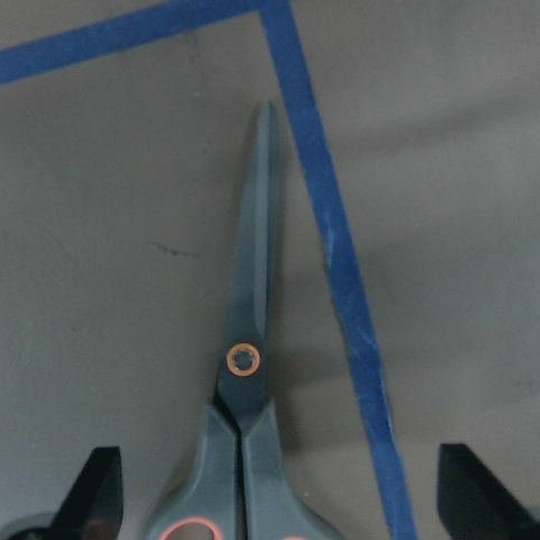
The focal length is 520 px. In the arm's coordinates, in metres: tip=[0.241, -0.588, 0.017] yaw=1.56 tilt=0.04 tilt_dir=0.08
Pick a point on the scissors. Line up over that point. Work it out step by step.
Scissors: pixel (236, 495)
Where the gripper would land: (273, 439)
Gap right in the picture ≈ -0.012 m
Gap up in the picture ≈ -0.019 m
Picture right, in the arm's axes = (cos(yaw), sin(yaw)) = (cos(1.56), sin(1.56)) = (0.011, 1.000)
Picture up, in the arm's axes = (-sin(yaw), cos(yaw)) = (-1.000, 0.011)
Move = gap right × picture right + gap up × picture up = -0.012 × (0.011, 1.000) + (-0.019) × (-1.000, 0.011) = (0.019, -0.012) m
Target = tip + move = (0.241, -0.588) + (0.019, -0.012) = (0.260, -0.600) m
Length of the move = √(0.019² + (-0.012)²) = 0.022 m
Lined up already (within 0.02 m)? 0.022 ≥ 0.02, so no
